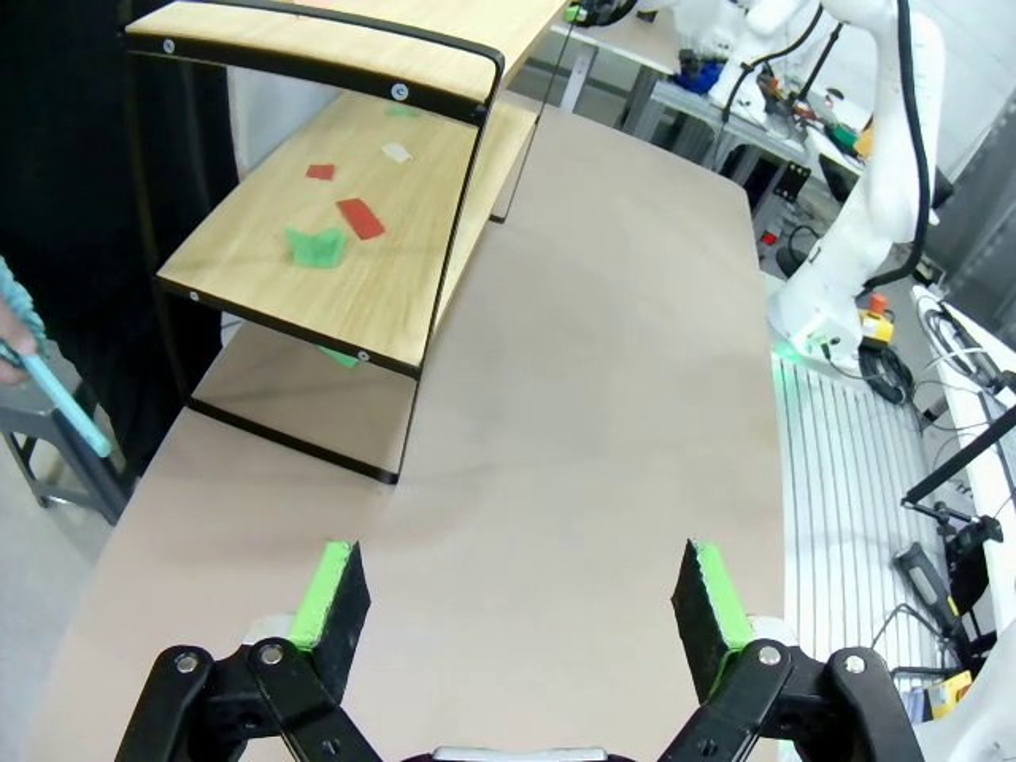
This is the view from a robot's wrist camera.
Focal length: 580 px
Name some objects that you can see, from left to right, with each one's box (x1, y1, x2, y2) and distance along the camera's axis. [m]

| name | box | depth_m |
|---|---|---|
| gray stool | [0, 346, 132, 524] | 0.847 |
| wooden shelf | [127, 0, 564, 100] | 0.283 |
| wooden shelf | [159, 92, 535, 367] | 0.476 |
| green paper piece | [286, 227, 346, 268] | 0.386 |
| red paper piece | [337, 198, 386, 240] | 0.422 |
| white paper piece | [383, 143, 411, 164] | 0.487 |
| black curtain | [927, 98, 1016, 344] | 2.645 |

